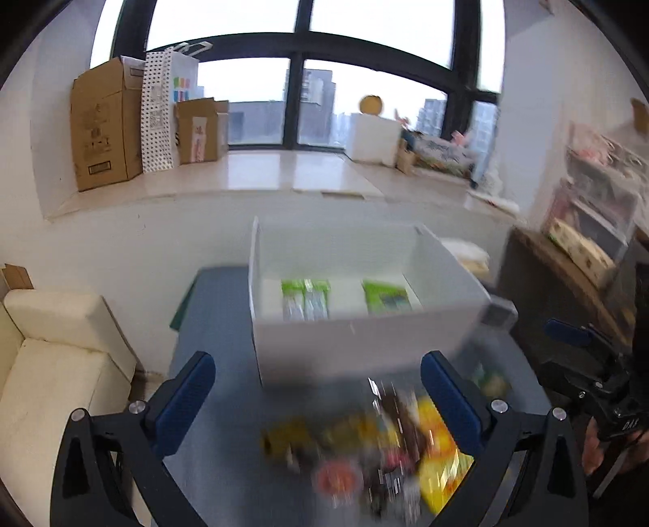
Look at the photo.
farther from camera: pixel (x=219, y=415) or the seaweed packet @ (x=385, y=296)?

the seaweed packet @ (x=385, y=296)

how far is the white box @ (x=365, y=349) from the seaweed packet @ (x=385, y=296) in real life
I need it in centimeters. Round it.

17 centimetres

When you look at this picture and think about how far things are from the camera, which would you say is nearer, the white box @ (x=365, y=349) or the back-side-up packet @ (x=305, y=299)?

the white box

